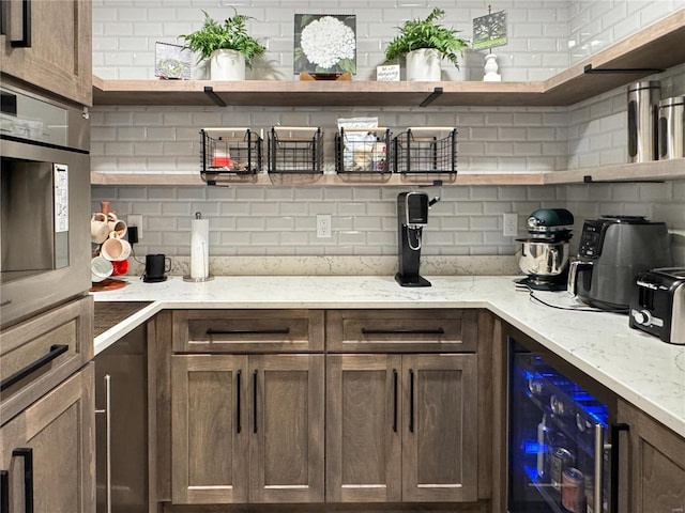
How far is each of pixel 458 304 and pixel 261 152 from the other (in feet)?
4.01

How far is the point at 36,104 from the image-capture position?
112 cm

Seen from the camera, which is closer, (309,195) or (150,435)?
(150,435)

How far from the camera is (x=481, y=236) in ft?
9.83

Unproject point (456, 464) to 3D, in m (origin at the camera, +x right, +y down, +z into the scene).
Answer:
(0.45, 0.82, 2.33)

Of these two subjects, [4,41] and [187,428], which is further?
[187,428]

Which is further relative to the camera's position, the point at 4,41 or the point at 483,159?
the point at 483,159

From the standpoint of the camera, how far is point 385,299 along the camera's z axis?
90.4 inches

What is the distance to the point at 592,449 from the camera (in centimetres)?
157

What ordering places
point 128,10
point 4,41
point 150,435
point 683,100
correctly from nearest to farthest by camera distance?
point 4,41
point 683,100
point 150,435
point 128,10

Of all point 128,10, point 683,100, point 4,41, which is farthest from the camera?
point 128,10

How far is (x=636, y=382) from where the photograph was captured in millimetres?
1276

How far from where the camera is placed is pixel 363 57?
9.55 ft

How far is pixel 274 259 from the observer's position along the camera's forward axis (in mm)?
2953

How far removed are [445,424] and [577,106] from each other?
167 cm

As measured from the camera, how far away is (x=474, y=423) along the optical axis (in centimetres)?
231

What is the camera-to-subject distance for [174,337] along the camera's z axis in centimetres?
227

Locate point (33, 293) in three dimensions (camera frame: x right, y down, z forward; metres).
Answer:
(-0.59, 0.07, 1.13)

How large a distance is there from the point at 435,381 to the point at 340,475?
0.53 meters

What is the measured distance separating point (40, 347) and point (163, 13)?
221 centimetres

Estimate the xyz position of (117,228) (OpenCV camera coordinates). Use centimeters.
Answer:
(-104, -13, 271)

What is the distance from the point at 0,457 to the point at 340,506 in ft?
5.26

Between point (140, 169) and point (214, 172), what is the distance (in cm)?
55
